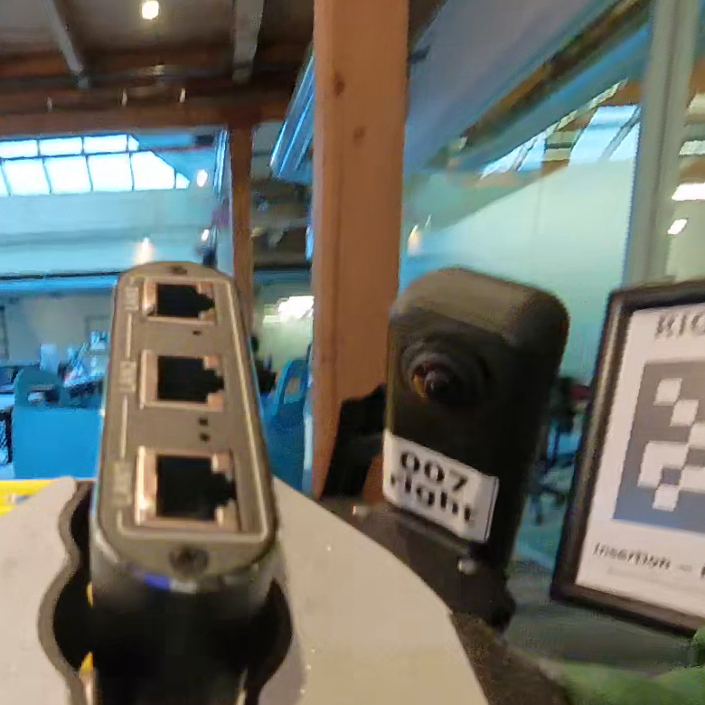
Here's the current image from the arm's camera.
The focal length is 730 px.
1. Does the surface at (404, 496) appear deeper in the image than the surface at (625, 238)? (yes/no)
No.
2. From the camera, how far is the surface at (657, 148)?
About 3247 millimetres.
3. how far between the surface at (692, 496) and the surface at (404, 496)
About 538 millimetres.
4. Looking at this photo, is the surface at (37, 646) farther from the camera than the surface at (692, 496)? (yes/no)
No.
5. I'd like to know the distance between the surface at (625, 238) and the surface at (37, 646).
About 3404 millimetres.
